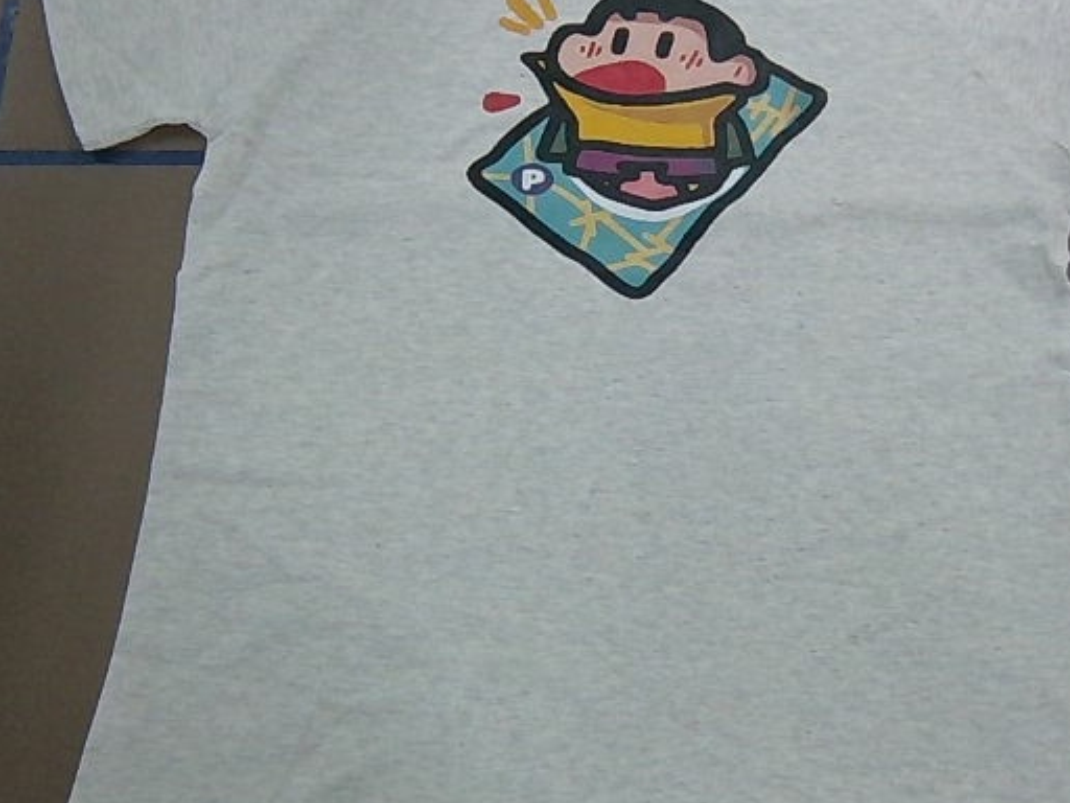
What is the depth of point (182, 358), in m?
0.849
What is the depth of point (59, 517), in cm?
81.8
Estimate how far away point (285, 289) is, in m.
0.864
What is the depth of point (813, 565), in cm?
81.2
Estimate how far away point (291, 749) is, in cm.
77.0
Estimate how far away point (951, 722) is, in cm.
78.4
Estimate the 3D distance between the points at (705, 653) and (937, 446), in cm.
17.7
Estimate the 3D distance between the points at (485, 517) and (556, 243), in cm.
17.0
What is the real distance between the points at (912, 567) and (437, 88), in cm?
40.8
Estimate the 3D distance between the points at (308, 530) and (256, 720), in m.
0.105
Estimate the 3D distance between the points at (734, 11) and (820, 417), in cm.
27.6
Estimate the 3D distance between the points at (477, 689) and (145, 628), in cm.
18.3
